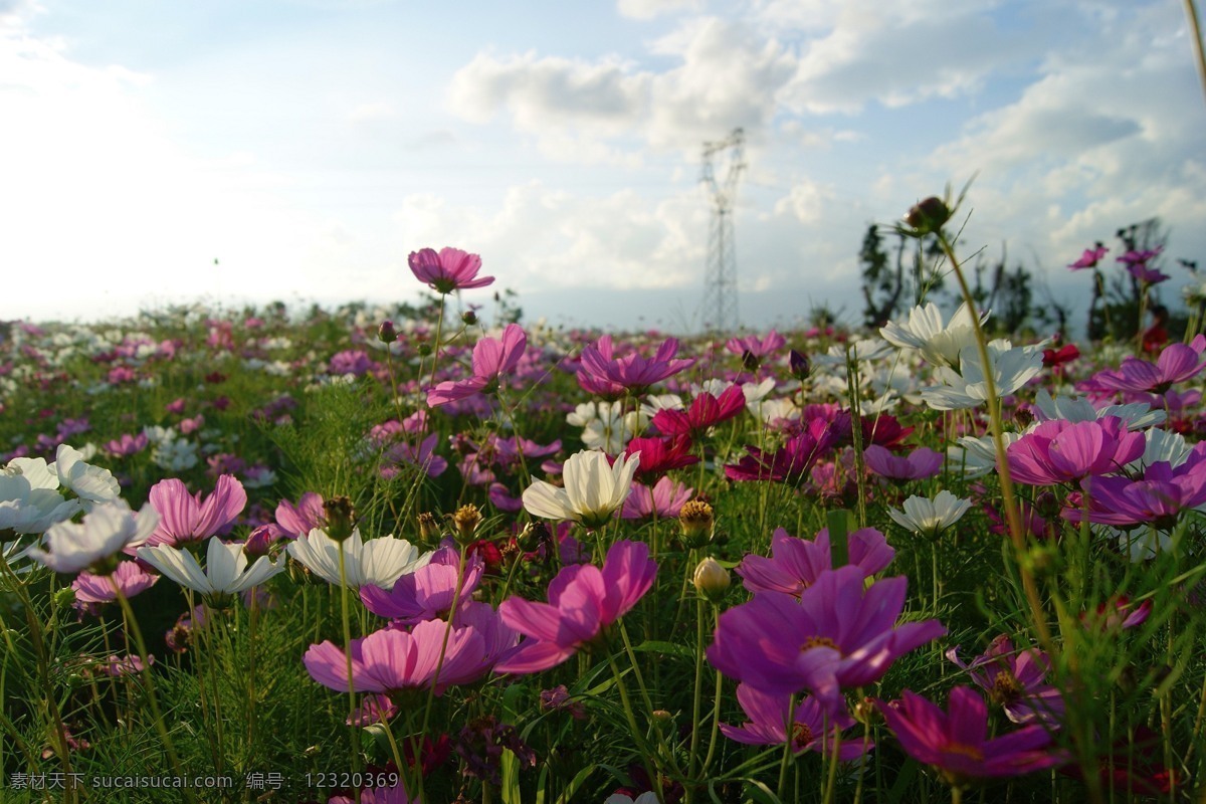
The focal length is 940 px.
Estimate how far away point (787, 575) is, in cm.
38.9
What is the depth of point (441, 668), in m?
0.383
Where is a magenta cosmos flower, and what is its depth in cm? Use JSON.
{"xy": [819, 636], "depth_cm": 30.8}
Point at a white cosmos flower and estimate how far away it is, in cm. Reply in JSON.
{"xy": [358, 558], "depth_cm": 46.5}
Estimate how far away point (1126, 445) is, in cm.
42.4
